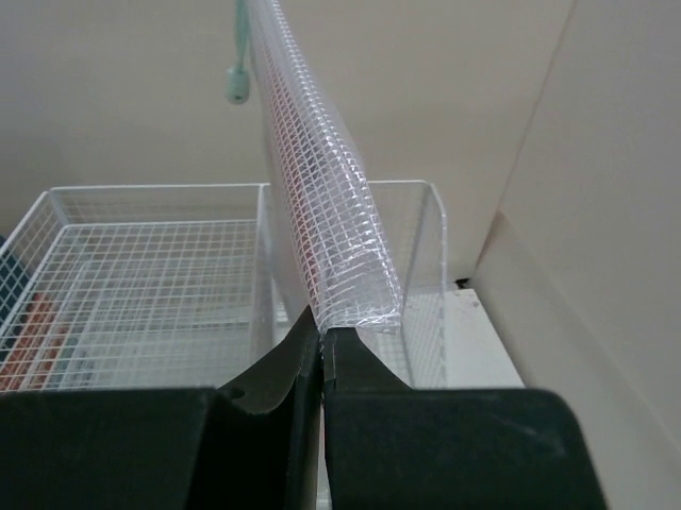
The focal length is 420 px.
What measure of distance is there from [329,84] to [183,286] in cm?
31.8

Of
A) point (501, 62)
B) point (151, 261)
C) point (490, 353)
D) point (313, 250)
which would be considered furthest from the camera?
point (490, 353)

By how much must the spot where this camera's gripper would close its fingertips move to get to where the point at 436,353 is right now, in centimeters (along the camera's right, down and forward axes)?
(10.4, 8.1, 29.2)

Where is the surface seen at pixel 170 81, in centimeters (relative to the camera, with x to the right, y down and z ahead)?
(-16.5, -17.1, 40.2)

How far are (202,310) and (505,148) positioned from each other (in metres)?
0.461

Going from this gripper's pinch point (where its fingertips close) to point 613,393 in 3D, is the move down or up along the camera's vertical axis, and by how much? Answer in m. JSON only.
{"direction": "down", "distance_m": 0.118}

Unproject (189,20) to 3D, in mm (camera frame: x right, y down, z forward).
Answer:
(-135, -211, 369)

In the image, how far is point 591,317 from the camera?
0.442 metres

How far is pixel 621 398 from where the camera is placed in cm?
40.9

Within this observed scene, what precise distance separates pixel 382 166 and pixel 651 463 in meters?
0.404

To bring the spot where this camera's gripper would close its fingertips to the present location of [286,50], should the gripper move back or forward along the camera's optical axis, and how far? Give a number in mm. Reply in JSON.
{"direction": "forward", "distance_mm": 20}

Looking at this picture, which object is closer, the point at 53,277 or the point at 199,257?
the point at 53,277

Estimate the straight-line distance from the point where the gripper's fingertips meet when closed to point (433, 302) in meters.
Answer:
0.363

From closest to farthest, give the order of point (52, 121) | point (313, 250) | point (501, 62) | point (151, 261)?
point (313, 250) < point (52, 121) < point (501, 62) < point (151, 261)

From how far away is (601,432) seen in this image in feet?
1.436

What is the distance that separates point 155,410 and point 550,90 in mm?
538

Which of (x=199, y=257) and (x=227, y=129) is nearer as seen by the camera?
(x=227, y=129)

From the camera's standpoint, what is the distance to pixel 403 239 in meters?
0.539

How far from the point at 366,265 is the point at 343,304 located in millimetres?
14

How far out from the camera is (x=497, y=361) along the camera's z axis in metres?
0.583

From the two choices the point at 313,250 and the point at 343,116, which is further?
the point at 343,116

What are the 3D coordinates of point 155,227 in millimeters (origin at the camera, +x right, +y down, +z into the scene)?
(-209, -34, 469)

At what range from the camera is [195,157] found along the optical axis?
0.462 meters

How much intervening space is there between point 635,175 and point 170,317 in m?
0.571

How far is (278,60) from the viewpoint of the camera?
0.553 ft

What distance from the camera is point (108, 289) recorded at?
20.66 inches

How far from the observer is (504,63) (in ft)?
1.462
